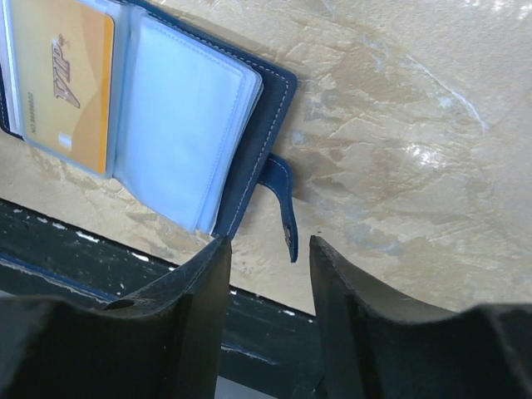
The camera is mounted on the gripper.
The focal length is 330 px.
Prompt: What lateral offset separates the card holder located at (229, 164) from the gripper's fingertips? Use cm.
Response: left: 2.0 cm

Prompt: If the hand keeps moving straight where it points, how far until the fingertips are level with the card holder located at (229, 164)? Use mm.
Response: 37 mm

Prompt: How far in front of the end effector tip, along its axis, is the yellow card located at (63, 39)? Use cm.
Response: 7.3 cm

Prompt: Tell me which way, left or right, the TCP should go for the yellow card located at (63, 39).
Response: left

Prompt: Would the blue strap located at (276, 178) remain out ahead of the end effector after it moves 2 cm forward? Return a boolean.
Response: true

